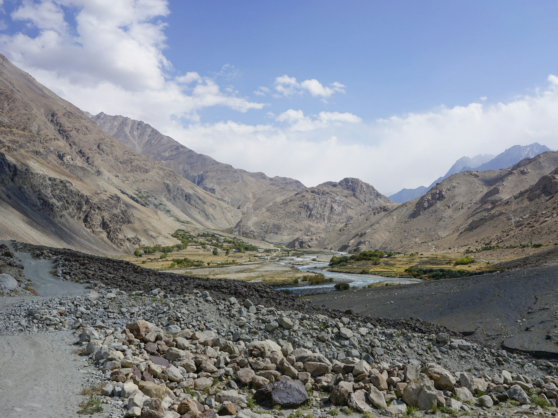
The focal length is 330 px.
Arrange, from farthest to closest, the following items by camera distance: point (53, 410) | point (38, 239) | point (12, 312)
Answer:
point (38, 239) → point (12, 312) → point (53, 410)

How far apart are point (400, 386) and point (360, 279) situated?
5715 cm

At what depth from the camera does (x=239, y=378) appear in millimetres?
11492

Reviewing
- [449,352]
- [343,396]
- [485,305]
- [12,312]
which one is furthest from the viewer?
[485,305]

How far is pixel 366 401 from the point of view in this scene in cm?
1136

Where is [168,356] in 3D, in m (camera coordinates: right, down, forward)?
(-3.91, 5.25, 11.66)

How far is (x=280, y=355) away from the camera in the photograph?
42.6ft

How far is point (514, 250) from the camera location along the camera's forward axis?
74.7 m

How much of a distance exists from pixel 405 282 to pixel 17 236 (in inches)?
3102

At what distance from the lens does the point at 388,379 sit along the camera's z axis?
12383 millimetres

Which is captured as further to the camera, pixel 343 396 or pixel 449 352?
pixel 449 352

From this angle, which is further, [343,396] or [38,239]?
[38,239]

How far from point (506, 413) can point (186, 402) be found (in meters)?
11.4

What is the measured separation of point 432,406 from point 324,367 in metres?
3.88

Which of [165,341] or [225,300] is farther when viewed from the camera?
[225,300]

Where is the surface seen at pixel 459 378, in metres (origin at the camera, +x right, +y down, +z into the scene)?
(7.42, 6.94, 13.47)

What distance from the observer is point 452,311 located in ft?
102

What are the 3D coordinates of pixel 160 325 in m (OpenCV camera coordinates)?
(-5.36, 5.24, 14.82)

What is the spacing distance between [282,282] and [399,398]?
4955 cm

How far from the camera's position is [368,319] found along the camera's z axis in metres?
22.3

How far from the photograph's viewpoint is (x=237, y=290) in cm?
2202

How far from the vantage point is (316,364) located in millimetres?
12758

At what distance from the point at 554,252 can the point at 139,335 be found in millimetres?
61047
